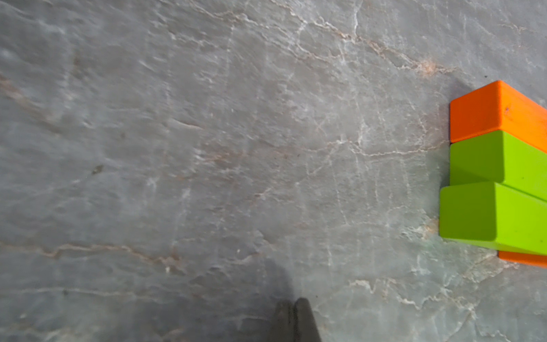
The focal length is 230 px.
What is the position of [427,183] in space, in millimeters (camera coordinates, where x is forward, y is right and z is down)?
(137, 95, 7)

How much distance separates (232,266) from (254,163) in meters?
0.042

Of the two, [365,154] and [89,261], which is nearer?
[89,261]

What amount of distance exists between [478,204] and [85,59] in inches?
7.45

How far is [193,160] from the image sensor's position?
9.6 centimetres

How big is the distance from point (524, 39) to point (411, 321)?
0.898ft

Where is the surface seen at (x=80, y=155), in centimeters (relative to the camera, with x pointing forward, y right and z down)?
(8.4, -6.7, -0.5)

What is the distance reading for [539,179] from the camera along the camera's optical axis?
12.8 centimetres

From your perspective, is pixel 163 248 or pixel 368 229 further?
pixel 368 229

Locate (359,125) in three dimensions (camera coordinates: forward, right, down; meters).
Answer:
(0.127, 0.048, -0.023)

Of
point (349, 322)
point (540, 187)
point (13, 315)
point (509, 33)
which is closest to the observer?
point (13, 315)

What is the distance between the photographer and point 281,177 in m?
0.107

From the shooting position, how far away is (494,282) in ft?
0.476

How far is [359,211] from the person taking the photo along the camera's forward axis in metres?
0.118

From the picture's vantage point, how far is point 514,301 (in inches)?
5.86

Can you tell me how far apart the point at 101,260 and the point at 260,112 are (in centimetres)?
8.0

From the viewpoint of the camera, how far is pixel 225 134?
10.2cm

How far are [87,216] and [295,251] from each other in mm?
79

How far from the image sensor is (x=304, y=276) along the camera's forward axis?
0.102 m

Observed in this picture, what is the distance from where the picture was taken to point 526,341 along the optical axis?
0.147 meters

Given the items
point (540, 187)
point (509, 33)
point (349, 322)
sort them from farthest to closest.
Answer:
1. point (509, 33)
2. point (540, 187)
3. point (349, 322)

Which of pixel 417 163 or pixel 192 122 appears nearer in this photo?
pixel 192 122

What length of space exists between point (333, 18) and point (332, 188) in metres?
0.091
